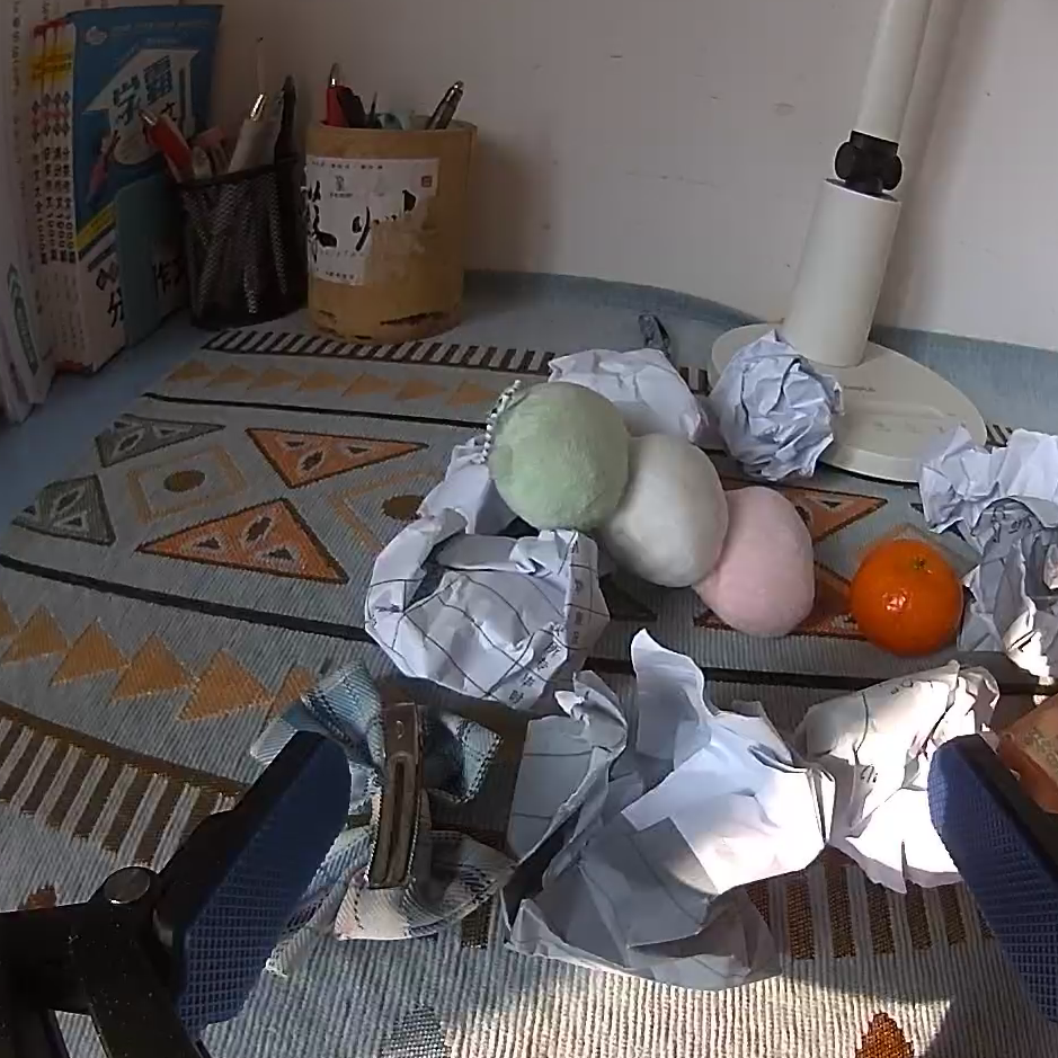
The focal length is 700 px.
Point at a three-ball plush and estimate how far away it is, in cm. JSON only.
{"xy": [562, 439], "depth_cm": 18.6}
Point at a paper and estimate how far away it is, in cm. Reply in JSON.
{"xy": [775, 408], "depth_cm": 27.4}
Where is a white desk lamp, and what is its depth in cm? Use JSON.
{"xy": [895, 408], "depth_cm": 34.3}
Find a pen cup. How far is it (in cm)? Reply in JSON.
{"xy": [381, 195], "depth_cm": 30.6}
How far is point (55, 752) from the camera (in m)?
0.138
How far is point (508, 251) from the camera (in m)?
0.419
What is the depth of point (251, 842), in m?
0.072
